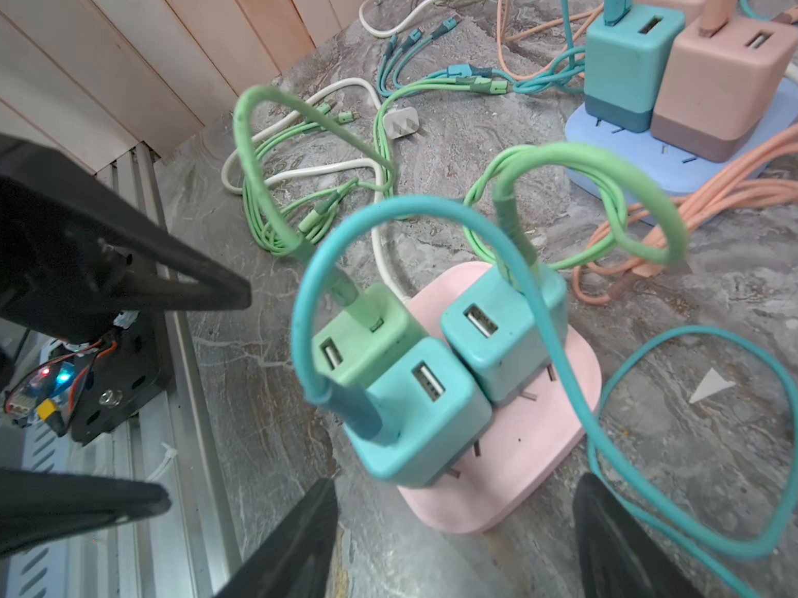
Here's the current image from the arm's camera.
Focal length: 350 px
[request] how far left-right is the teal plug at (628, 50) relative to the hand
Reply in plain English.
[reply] The lateral offset of the teal plug at (628, 50) from the gripper fingertips is 3.5 in right.
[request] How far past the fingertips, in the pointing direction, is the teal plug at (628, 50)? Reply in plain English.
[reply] Measured along the approach axis, the fingertips are short of the teal plug at (628, 50) by 5.2 in.
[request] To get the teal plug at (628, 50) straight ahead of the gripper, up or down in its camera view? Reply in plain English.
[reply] To line up on the teal plug at (628, 50), the camera view shows the gripper should go up.
